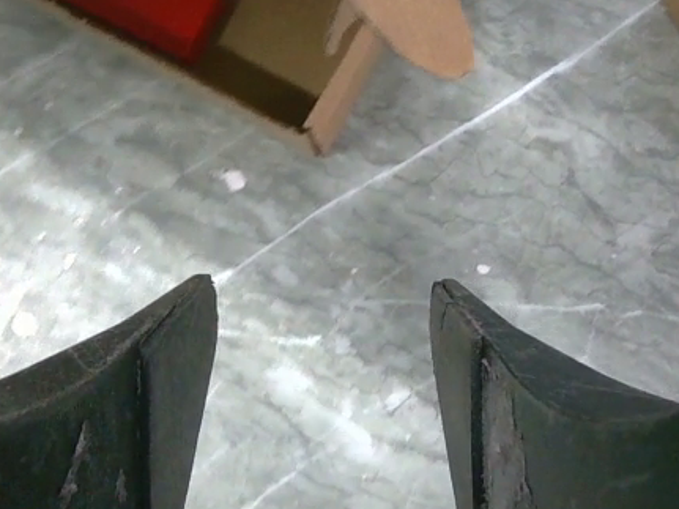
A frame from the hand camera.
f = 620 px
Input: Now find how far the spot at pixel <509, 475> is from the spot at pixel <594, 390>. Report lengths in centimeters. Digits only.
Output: 1.6
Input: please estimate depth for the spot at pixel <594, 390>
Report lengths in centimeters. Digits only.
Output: 8.0
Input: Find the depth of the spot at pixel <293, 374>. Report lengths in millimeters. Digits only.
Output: 233
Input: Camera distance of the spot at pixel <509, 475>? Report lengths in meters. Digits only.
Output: 0.083
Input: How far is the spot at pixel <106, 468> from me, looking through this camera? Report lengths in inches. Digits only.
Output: 3.3
